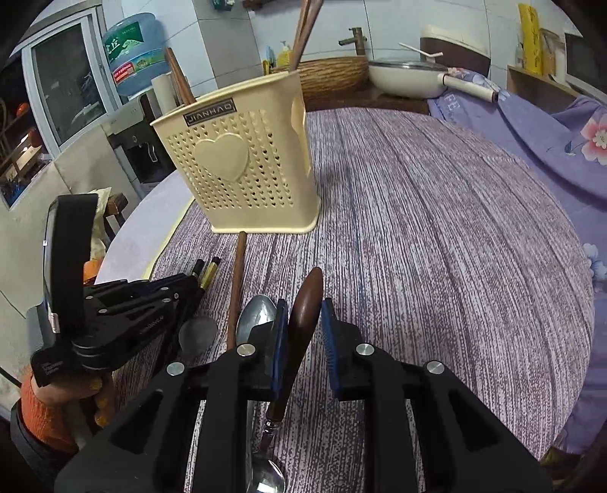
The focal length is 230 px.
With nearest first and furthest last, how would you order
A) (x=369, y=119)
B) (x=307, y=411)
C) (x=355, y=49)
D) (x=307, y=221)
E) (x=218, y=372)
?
(x=218, y=372), (x=307, y=411), (x=307, y=221), (x=369, y=119), (x=355, y=49)

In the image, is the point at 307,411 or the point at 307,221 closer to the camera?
the point at 307,411

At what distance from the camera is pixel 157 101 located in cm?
64.6

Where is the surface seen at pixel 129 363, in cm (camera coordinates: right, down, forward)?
(-17.5, 12.0, 16.3)

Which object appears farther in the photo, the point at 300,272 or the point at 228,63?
the point at 228,63

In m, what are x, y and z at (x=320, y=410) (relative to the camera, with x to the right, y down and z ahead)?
(0.011, 0.109, 0.125)

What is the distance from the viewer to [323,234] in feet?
0.76

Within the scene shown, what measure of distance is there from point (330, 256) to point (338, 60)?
0.72 m

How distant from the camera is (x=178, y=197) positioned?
1.225 ft

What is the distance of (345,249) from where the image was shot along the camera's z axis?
8.58 inches

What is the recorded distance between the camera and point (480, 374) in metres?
0.11

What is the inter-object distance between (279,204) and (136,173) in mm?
1124

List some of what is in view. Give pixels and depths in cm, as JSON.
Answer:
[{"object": "brown wooden-handled utensil", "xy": [303, 318], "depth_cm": 11.2}, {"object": "round table", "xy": [455, 235], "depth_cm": 19.7}]

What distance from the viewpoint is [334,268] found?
0.20 m

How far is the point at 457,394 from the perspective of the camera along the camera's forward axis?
0.05 m

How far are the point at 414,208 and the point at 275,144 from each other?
0.530 feet

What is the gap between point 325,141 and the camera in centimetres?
40.1

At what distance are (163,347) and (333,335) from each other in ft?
0.58
